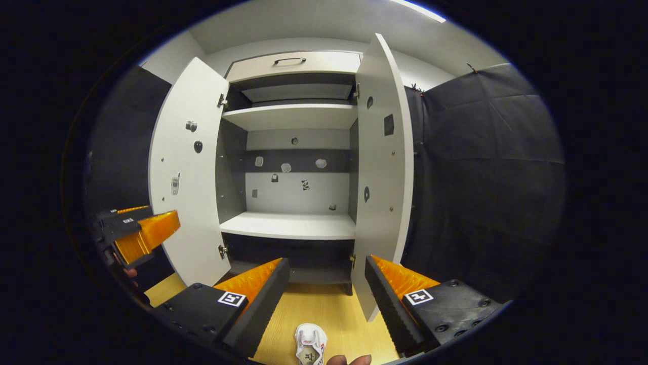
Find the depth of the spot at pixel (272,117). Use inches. 20.1 inches.
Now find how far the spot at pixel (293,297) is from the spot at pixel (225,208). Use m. 0.462 meters.
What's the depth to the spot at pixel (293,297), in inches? 18.6 inches.
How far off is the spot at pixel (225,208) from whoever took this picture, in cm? 50.3 centimeters.
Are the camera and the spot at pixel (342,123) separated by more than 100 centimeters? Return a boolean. False
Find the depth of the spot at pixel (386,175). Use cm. 25.7 centimeters.
